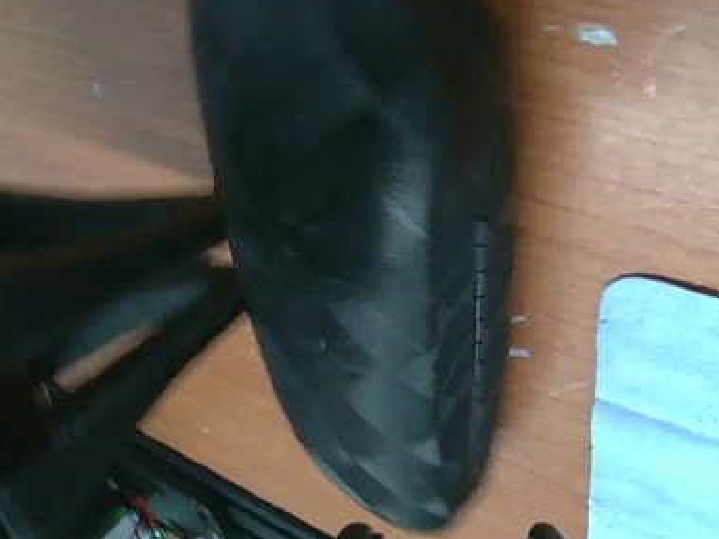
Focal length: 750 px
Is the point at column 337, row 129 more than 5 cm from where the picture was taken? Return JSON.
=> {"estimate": true}
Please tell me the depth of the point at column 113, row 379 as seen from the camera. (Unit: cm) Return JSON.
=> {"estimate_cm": 16.9}
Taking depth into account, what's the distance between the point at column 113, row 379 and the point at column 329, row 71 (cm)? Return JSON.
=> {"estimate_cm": 8.8}
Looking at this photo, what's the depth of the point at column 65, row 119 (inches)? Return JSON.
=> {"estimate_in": 9.3}
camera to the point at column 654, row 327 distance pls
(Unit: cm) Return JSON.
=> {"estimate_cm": 14.6}
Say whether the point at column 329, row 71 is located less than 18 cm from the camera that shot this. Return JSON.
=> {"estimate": true}
